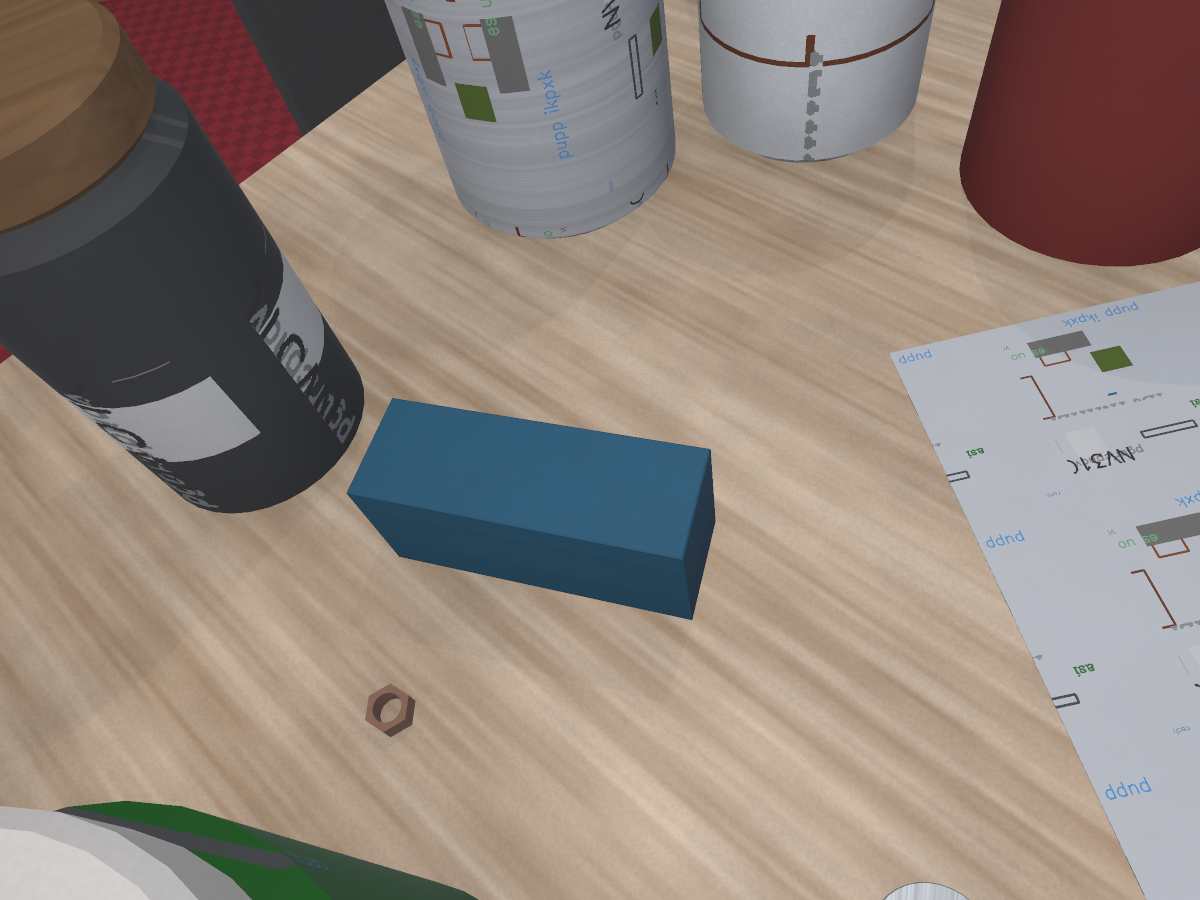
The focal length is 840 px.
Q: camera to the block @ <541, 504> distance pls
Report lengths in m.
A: 0.180
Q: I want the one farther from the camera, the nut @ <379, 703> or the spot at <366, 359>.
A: spot at <366, 359>
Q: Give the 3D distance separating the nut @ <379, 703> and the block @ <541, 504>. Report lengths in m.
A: 0.063
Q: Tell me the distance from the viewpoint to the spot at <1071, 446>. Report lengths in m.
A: 0.207
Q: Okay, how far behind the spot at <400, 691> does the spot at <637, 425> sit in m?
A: 0.035
